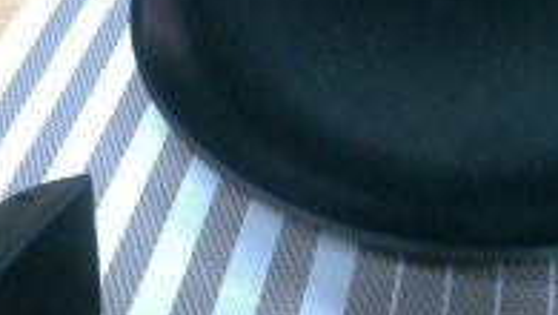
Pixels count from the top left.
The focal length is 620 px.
Question: From the camera, how far is pixel (107, 78) (millimetres)? Digits only.
Answer: 222

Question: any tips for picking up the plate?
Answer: Grip it gently by the rim and keep it level as you lift, in case it's breakable.

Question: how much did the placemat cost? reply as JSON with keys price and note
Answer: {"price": null, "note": "can't tell the placemat's price from a photo"}

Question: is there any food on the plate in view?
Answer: No, the part of the plate in view is empty.

Question: What is the distance between the camera and pixel (127, 199) (millimetres)? Digits only.
Answer: 190

Question: Estimate, in the real 3D scene, the distance from the black plate at (507, 24) to pixel (510, 313). In millimetres, please. Digits only.
Answer: 103

Question: How much distance separates the camera from the black plate at (507, 24) (millimetres)? Digits only.
Answer: 211

